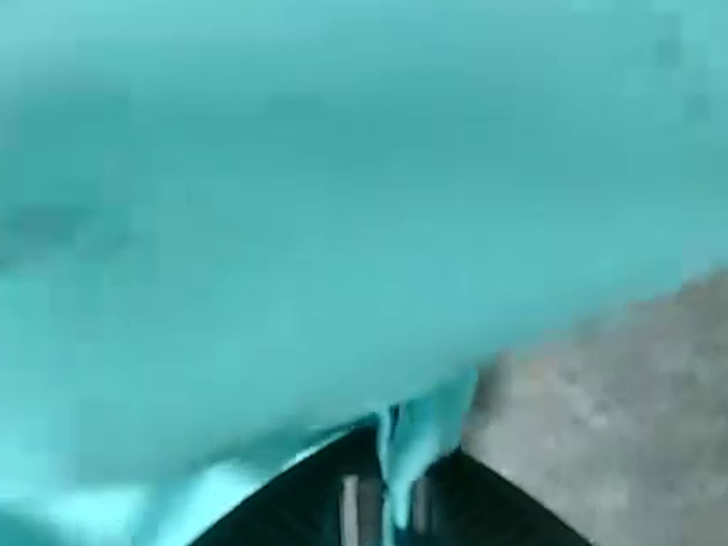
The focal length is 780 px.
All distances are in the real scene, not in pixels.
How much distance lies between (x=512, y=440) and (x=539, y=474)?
0.011 meters

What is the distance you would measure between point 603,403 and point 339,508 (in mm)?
53

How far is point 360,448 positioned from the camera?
0.413ft

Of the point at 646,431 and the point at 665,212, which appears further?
the point at 646,431

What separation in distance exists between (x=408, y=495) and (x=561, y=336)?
37 mm

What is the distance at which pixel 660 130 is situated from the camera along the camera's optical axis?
11.3cm

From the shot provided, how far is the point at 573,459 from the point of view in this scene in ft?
0.475

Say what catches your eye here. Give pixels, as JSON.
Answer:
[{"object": "teal shirt", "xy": [315, 179]}]

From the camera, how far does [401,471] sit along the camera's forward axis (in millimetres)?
123

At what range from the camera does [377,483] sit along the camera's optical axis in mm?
118

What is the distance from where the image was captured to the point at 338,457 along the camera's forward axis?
124 millimetres

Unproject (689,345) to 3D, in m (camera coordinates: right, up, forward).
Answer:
(0.057, -0.013, 0.131)

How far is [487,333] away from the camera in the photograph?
0.415ft

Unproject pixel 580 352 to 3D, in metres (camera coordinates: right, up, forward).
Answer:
(0.037, -0.014, 0.131)

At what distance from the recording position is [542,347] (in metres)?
0.131
